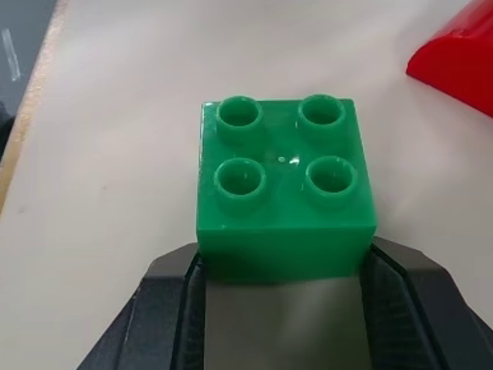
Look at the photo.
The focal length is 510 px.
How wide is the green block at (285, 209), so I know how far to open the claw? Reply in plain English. From the image, the width of the green block at (285, 209) is estimated at 2.9 cm.
